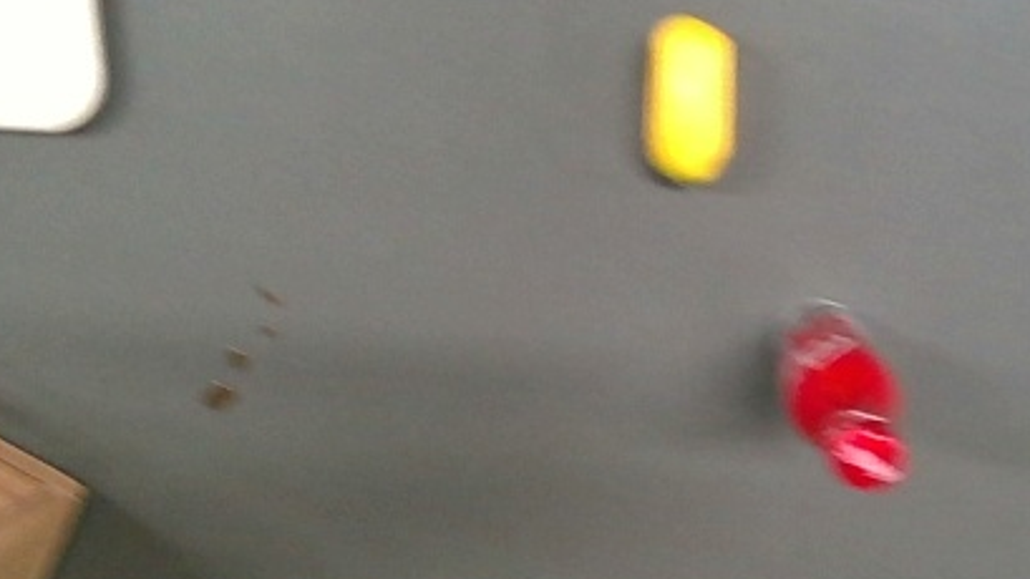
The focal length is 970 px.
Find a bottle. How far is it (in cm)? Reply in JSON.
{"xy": [842, 393], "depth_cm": 42.4}
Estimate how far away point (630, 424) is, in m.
0.578
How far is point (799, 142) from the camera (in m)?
0.530
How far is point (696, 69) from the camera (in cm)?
47.7
